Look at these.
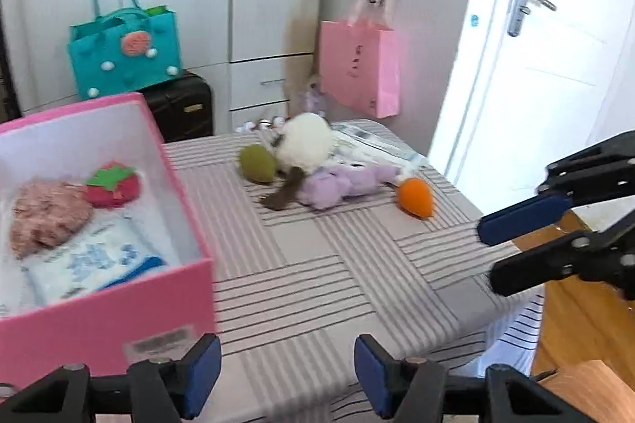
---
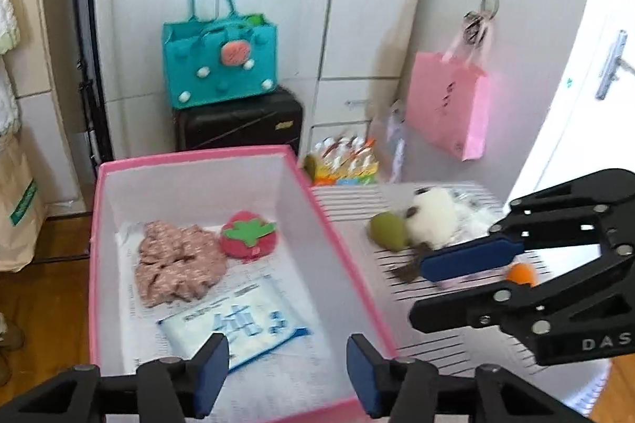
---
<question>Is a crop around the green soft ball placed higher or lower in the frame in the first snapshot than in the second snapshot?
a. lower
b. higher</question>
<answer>b.</answer>
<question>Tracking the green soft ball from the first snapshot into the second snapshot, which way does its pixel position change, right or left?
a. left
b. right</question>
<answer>b.</answer>
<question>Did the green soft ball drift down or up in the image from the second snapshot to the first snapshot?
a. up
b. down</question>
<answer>a.</answer>
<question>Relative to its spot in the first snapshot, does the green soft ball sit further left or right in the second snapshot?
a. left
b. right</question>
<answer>b.</answer>
